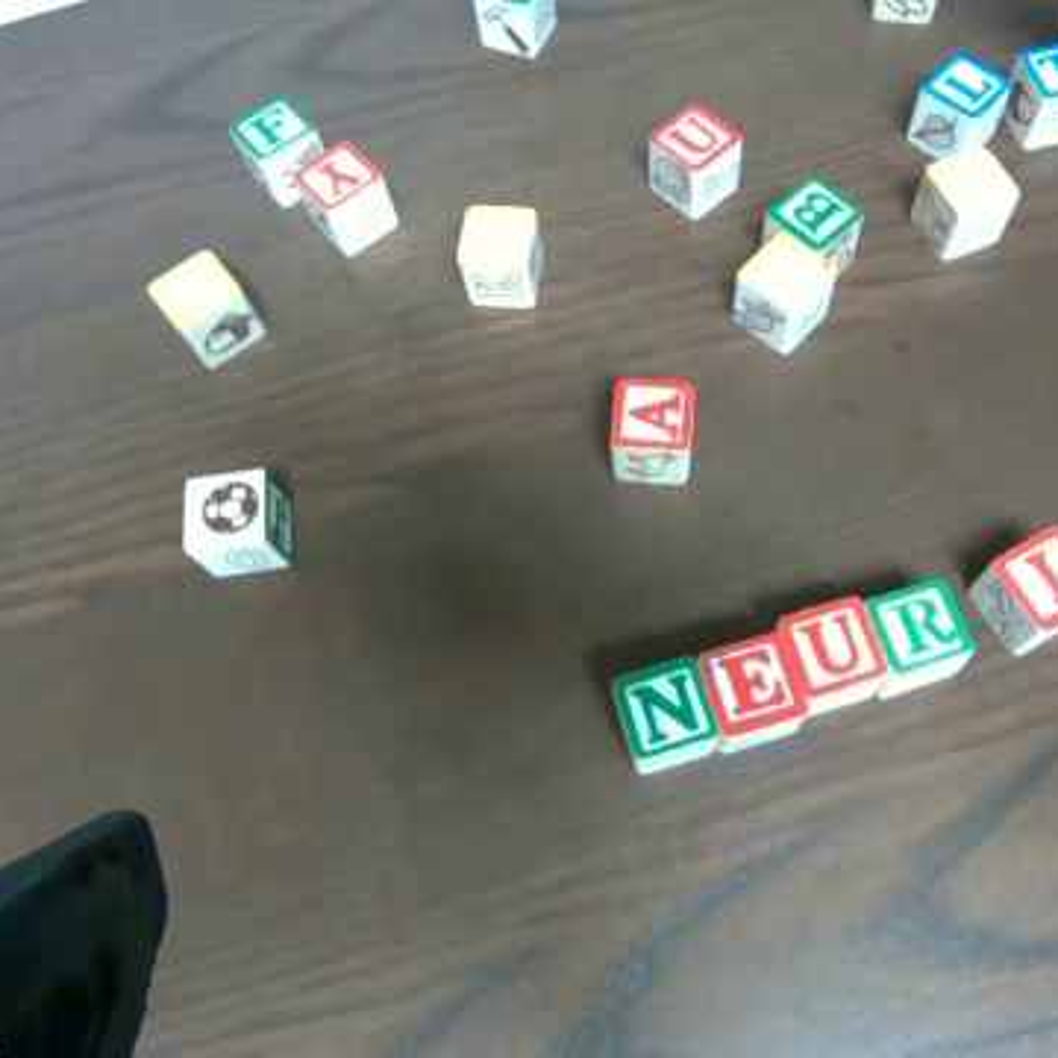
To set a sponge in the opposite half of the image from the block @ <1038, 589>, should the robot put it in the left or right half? Left.
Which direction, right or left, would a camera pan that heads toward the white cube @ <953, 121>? Right.
